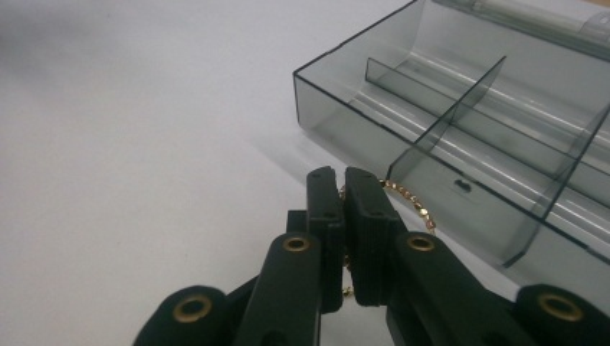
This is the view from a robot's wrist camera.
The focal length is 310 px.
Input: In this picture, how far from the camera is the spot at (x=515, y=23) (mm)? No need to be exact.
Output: 263
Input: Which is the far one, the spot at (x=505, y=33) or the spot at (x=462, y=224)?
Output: spot at (x=505, y=33)
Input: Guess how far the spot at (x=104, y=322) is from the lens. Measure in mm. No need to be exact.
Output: 126
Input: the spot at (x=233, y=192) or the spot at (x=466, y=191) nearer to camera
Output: spot at (x=466, y=191)
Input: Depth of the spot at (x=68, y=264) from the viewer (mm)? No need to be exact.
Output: 141
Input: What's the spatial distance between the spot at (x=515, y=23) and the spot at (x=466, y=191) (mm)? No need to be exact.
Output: 231
